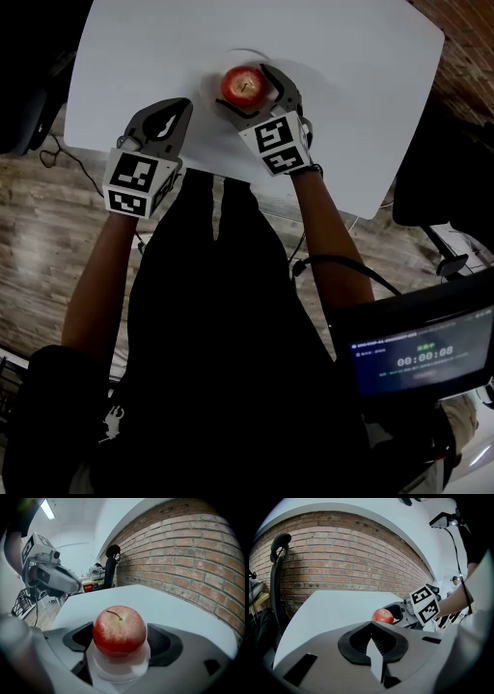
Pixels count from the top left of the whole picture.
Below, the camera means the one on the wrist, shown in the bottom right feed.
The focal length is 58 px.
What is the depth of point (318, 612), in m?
0.208
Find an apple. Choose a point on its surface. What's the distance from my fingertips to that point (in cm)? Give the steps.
Where the fingertips would meet: at (375, 621), depth: about 11.0 cm
Apple: at (382, 615), depth: about 17.4 cm
Ahead = object depth - fingertip depth = 17.4 - 11.0 = 6.4 cm
Right of the fingertips: about 2.8 cm
Down from the fingertips: about 1.2 cm
Total distance = sqrt(ahead^2 + right^2 + down^2) = sqrt(6.4^2 + 2.8^2 + 1.2^2) = 7.1 cm
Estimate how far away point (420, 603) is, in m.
0.116
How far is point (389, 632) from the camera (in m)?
0.067
